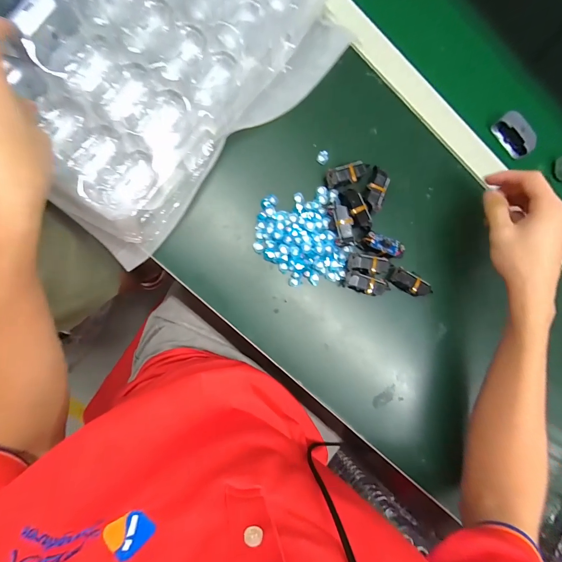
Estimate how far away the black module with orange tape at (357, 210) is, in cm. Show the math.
Edge pixels: (346, 190), (369, 230)
True span ≈ 5.5 cm
Span in the image = √((369 − 346)² + (230 − 190)²) = 46 px
Focal length ≈ 300 px
Distance = focal length × true span / span in the image = 300 × 5.5 / 46 = 35.9 cm
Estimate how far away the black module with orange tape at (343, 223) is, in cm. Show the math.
Edge pixels: (339, 203), (348, 243)
True span ≈ 4.8 cm
Span in the image = √((348 − 339)² + (243 − 203)²) = 41 px
Distance = focal length × true span / span in the image = 300 × 4.8 / 41 = 35.1 cm
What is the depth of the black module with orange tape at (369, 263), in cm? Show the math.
Edge pixels: (347, 261), (389, 269)
True span ≈ 5.0 cm
Span in the image = √((389 − 347)² + (269 − 261)²) = 43 px
Distance = focal length × true span / span in the image = 300 × 5.0 / 43 = 34.9 cm
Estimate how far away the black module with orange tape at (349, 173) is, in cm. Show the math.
Edge pixels: (324, 178), (369, 166)
True span ≈ 5.4 cm
Span in the image = √((369 − 324)² + (178 − 166)²) = 47 px
Distance = focal length × true span / span in the image = 300 × 5.4 / 47 = 34.5 cm
